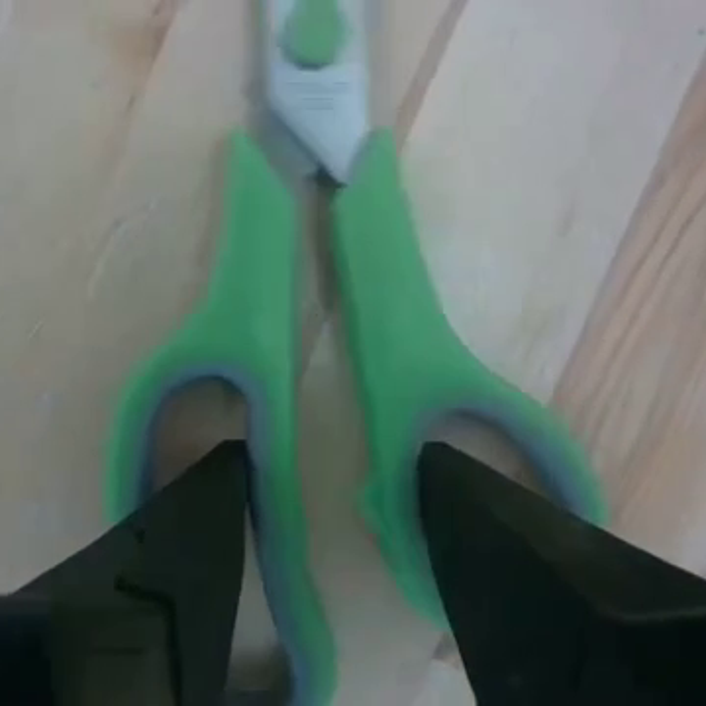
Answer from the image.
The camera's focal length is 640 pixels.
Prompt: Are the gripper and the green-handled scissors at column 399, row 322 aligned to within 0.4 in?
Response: No

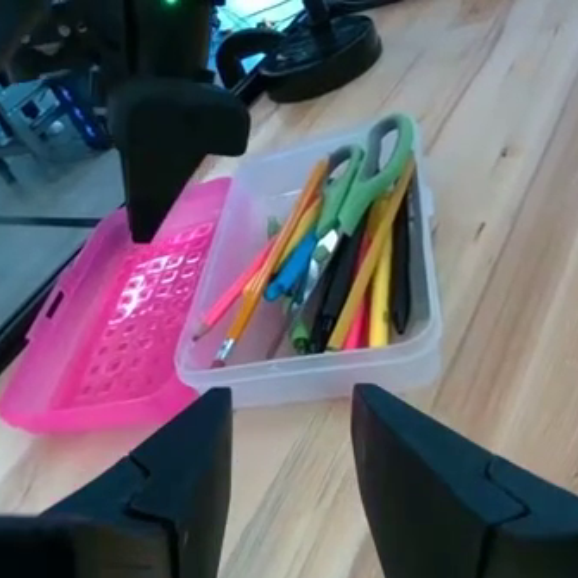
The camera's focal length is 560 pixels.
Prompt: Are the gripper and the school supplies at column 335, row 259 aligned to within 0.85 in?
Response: No

